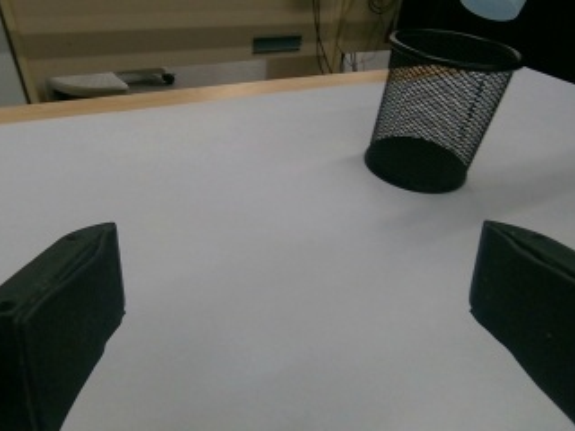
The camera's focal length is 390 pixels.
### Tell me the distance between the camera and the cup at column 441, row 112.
0.27 m

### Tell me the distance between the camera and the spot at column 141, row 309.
0.19 m

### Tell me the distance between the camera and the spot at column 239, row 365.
0.18 m

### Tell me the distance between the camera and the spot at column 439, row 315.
0.21 m

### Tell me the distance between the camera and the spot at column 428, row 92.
0.27 m

